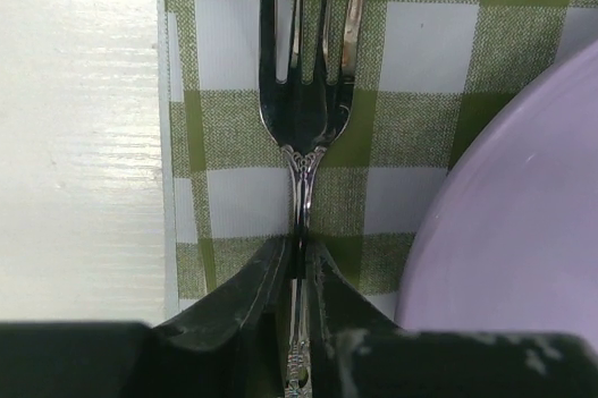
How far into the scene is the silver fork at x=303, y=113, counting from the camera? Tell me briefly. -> Somewhere near 12.5 cm.
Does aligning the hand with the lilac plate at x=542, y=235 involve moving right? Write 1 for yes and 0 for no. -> 1
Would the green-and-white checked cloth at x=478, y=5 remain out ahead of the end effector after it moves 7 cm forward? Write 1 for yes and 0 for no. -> 0
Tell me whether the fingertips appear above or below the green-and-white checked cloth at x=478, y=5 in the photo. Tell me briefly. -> The fingertips appear below the green-and-white checked cloth at x=478, y=5 in the photo.
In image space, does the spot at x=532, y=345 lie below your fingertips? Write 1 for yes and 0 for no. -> 1.
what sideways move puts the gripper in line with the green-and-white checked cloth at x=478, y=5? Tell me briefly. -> 4.8 cm right, more or less.
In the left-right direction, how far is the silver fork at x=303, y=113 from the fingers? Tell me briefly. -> Just about 0.2 cm right.
